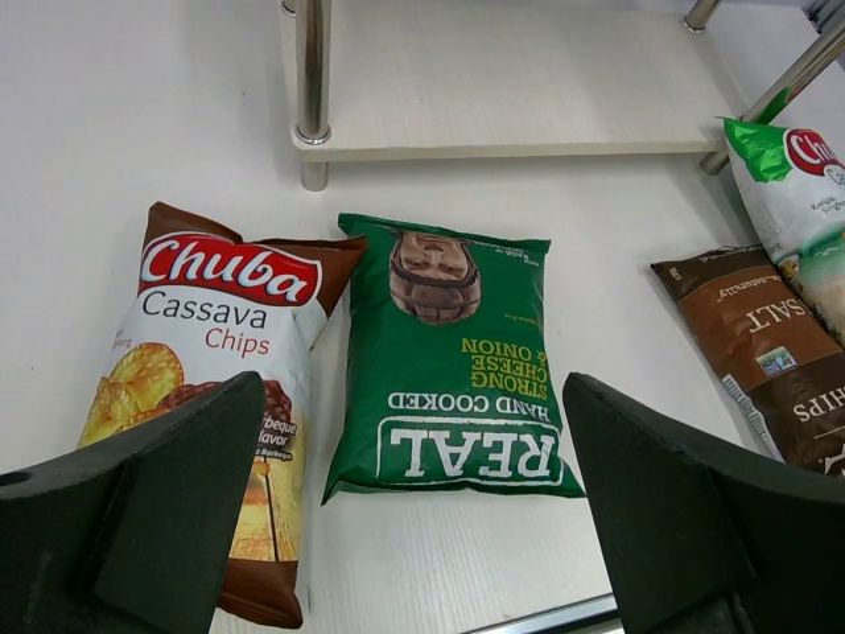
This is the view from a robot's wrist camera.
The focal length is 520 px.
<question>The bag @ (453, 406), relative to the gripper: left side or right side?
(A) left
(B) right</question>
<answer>(B)</answer>
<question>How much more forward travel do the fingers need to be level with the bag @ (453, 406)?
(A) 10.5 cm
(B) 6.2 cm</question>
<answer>(A)</answer>
